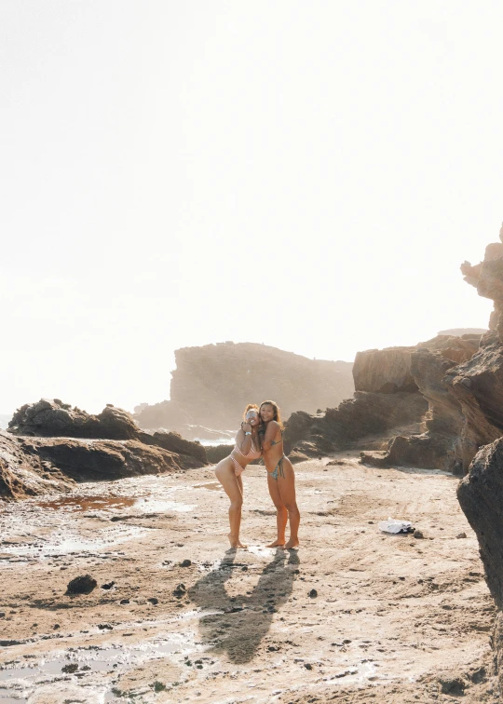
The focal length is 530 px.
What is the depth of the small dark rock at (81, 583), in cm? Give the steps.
Opposite edges: (66, 588), (97, 582)
Physical span ~ 29.5 cm
Span in pixels = sqrt((97 - 66)**2 + (588 - 582)**2) = 32 px
Distance = focal length * physical span / span in pixels = 530 * 29.5 / 32 = 488.6 cm
